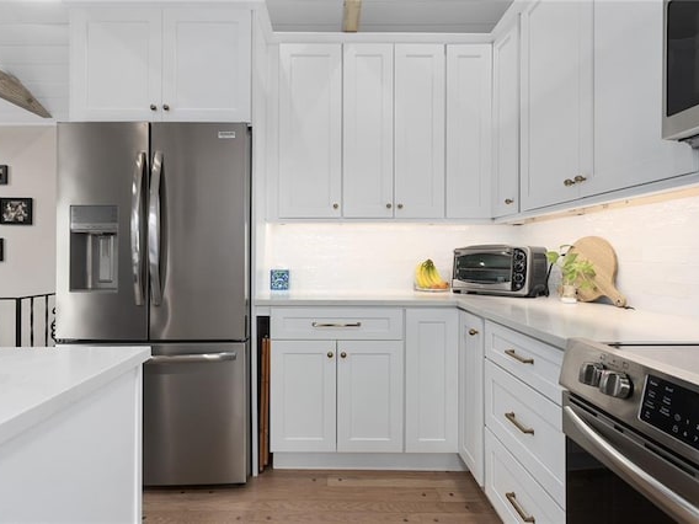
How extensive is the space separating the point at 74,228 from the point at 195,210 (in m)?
0.61

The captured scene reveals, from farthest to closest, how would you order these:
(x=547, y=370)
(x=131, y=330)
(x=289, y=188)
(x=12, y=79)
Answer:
(x=12, y=79)
(x=289, y=188)
(x=131, y=330)
(x=547, y=370)

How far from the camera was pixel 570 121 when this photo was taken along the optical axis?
1780 mm

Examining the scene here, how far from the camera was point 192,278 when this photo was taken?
6.72 ft

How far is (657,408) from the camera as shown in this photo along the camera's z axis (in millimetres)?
816

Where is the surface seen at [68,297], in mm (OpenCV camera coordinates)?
(-1423, 177, 2027)

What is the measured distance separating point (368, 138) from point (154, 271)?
4.89 ft

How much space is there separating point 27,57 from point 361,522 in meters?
3.98

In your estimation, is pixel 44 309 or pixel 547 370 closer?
pixel 547 370

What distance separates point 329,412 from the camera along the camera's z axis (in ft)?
7.32

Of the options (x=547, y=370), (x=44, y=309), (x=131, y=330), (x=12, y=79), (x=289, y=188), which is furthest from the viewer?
(x=44, y=309)

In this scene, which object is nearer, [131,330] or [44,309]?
[131,330]

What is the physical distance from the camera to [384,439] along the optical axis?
7.37 ft

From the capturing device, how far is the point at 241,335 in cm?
209

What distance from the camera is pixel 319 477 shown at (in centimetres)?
223

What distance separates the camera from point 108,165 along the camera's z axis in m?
2.03

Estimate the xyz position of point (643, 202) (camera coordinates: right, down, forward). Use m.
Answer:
(1.24, -0.25, 1.78)

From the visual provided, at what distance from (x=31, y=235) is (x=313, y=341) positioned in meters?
3.40

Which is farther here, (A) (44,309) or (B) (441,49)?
(A) (44,309)

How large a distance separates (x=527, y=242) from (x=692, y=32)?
1.77 meters

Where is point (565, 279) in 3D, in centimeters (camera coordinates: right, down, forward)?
(109, 9, 211)

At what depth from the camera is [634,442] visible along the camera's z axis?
2.87ft

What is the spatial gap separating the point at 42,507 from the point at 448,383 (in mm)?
1954
